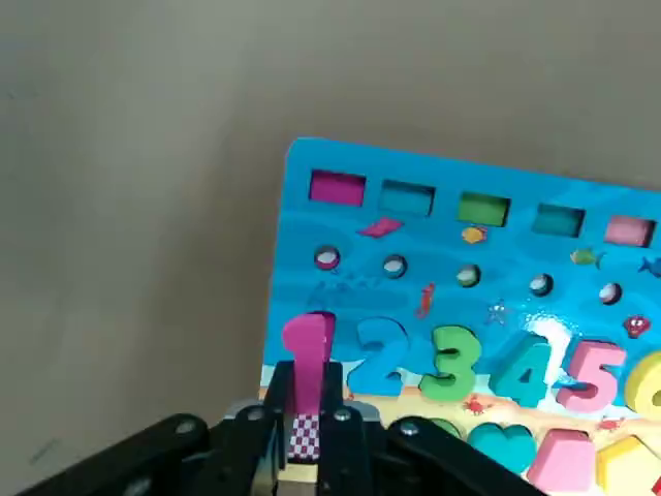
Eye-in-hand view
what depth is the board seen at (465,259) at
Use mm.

190 mm, roughly.

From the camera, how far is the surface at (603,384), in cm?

The depth is 20.3 cm.

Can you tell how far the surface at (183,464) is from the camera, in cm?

9.9 cm or so.

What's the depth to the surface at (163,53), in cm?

16.6 cm from the camera.

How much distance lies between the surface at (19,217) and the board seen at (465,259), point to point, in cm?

It comes to 20.3 cm.

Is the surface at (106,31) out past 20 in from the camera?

no

